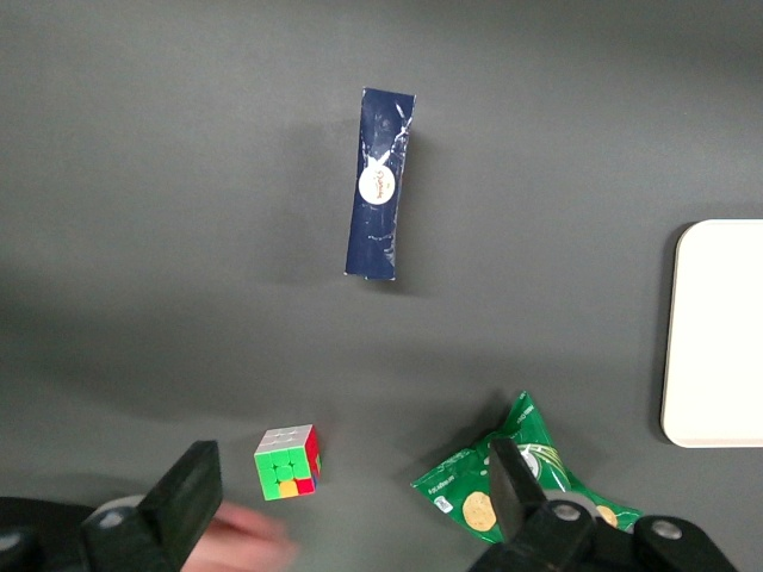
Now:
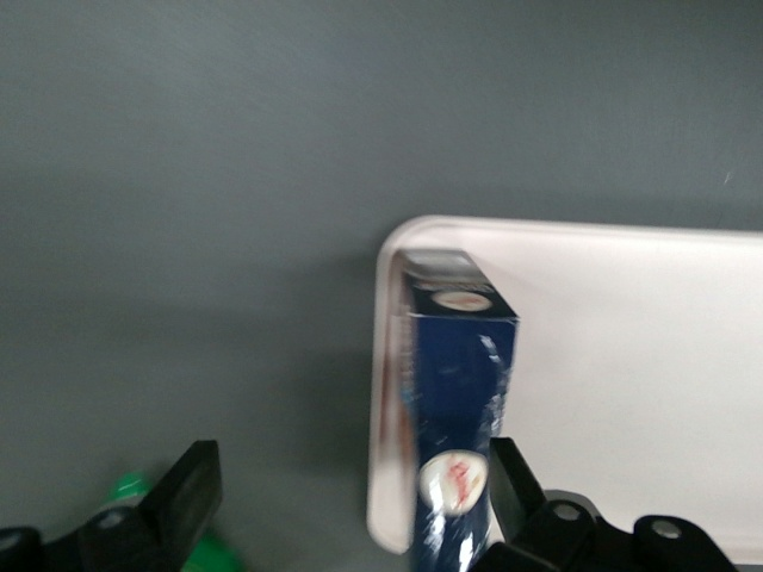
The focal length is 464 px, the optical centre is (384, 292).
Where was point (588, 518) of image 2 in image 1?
on the gripper
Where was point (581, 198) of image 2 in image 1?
out of view
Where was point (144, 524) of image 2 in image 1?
on the gripper
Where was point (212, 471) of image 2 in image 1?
on the gripper
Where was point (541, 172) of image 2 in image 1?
out of view
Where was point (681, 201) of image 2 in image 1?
out of view
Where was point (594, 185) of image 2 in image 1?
out of view
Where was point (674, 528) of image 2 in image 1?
on the gripper
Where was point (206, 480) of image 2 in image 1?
on the gripper
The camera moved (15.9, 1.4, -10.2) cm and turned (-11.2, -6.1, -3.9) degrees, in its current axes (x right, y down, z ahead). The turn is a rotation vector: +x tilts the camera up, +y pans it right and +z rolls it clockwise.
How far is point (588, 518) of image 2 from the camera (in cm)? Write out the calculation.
Match in image 1: it moves with the camera, so can't triangulate
Depth ≈ 10.0 cm
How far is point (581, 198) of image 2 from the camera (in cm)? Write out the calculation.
Match in image 1: out of view, so can't triangulate
Depth ≈ 26.8 cm
